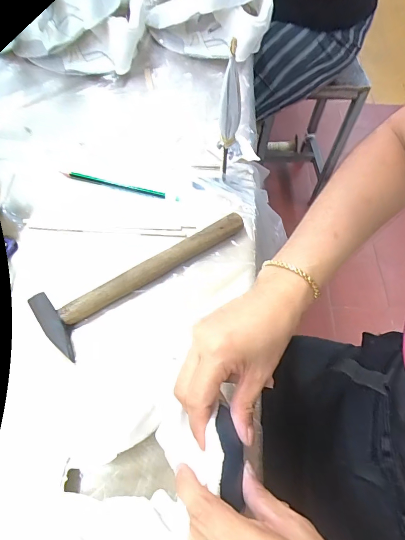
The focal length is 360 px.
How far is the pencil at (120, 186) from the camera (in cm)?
47.9
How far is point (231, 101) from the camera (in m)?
0.401
